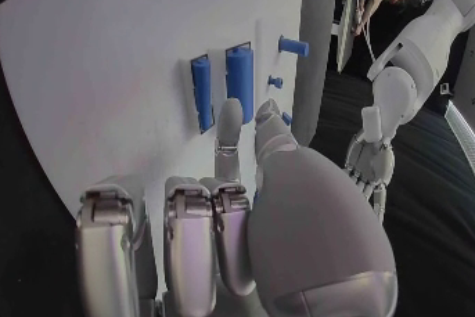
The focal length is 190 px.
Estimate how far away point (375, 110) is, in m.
0.264
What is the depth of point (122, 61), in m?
0.093
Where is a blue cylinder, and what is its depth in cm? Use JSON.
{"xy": [240, 79], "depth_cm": 16.3}
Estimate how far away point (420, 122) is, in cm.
168.4
